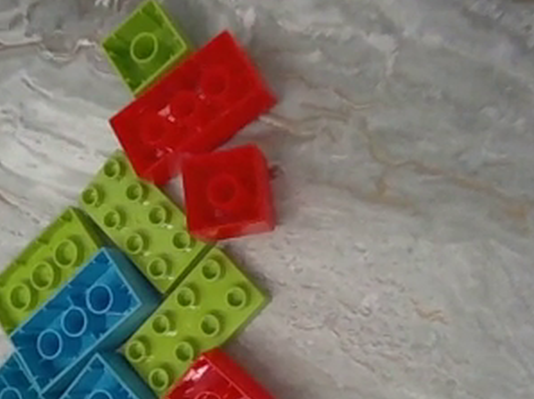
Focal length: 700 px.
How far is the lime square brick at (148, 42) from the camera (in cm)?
30.3
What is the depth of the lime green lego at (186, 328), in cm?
30.4
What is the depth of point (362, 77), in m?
0.282
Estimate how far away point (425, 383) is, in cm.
26.3
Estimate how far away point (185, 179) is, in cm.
28.3
